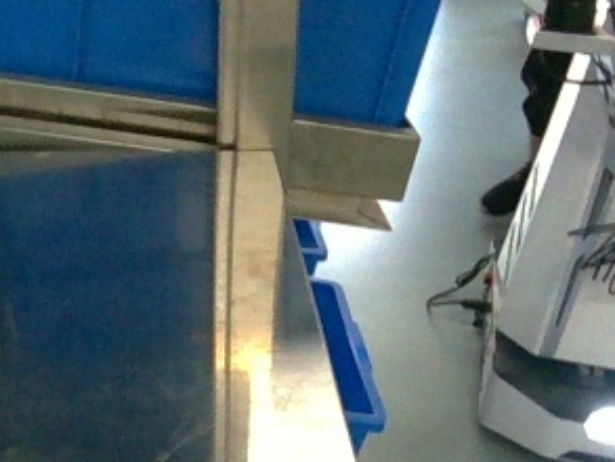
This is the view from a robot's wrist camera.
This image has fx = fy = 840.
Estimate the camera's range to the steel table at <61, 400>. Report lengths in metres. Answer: approximately 0.424 metres
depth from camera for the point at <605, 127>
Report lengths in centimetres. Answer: approximately 143.6 centimetres
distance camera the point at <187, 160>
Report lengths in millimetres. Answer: approximately 734 millimetres
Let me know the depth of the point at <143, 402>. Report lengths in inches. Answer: approximately 16.9 inches
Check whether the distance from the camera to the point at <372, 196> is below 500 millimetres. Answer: no
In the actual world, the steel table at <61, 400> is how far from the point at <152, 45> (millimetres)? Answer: approximately 447 millimetres
